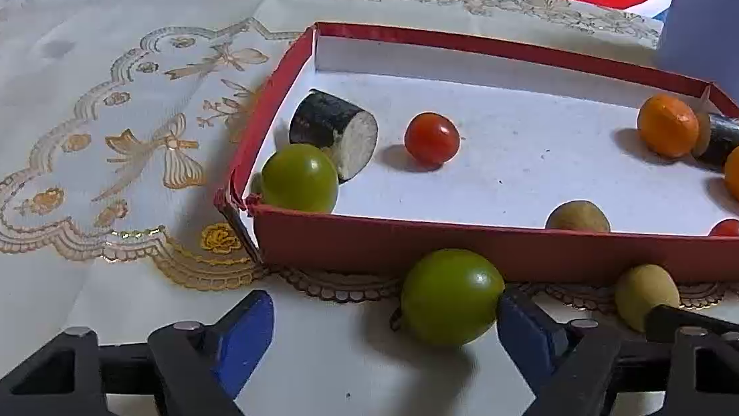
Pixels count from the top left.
3D dist the red tomato seen at (431,137) to the tray seen at (543,119): 10 centimetres
object width the red tomato seen at (431,137): 3 centimetres
more distant: the tray or the red tomato seen at (431,137): the tray
viewer distance to the green fruit seen at (450,291): 15 centimetres
